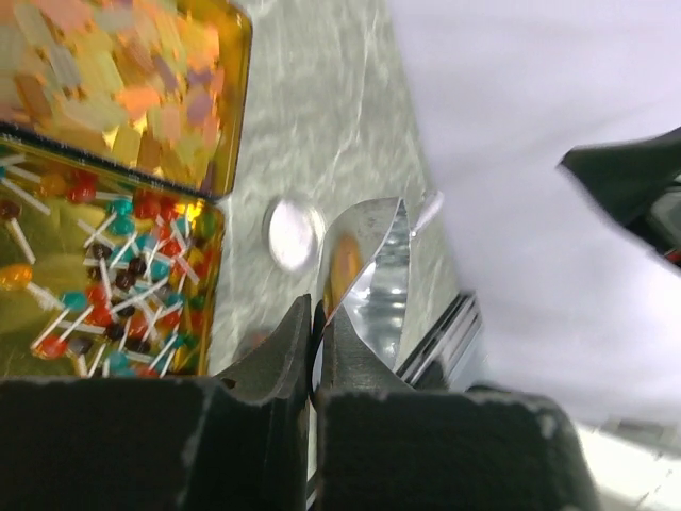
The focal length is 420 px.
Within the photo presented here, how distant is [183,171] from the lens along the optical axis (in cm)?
34.4

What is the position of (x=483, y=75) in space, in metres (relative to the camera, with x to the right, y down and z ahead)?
(0.226, -0.287, 0.647)

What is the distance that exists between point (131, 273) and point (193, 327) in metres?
0.065

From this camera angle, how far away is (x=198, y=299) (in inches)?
13.21

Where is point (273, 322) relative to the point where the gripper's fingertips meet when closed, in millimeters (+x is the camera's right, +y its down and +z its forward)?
(-61, 48, 278)

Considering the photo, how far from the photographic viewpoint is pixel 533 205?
68.6 cm

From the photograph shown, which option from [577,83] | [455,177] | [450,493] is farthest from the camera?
[455,177]

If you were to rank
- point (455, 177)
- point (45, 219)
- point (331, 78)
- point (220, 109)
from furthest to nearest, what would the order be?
point (455, 177) > point (331, 78) > point (220, 109) > point (45, 219)

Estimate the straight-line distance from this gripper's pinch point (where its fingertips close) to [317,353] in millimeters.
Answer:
53

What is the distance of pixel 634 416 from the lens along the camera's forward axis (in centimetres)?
73.5

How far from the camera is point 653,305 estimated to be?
64.3cm

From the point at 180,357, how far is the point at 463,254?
602mm

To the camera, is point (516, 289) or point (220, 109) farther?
point (516, 289)

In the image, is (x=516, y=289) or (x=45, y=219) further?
(x=516, y=289)

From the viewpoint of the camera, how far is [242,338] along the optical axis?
395mm

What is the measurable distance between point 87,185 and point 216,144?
0.110 m

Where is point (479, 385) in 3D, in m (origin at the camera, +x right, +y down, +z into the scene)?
(0.279, 0.254, 0.825)

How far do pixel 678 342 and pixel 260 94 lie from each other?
0.715 metres

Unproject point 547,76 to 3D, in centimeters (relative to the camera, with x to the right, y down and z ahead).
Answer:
(30.3, -26.5, 60.0)

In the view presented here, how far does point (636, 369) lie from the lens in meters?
0.699

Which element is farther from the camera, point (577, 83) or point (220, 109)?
point (577, 83)

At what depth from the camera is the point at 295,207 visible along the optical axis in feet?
1.505

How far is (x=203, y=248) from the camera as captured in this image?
338 mm

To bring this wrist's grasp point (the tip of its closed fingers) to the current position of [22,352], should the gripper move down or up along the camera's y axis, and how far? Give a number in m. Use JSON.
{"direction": "down", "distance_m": 0.042}

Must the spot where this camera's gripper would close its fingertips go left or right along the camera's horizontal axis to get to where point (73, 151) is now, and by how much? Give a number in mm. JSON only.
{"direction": "left", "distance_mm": 152}

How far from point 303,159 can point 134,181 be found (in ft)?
0.757

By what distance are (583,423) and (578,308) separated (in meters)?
0.256
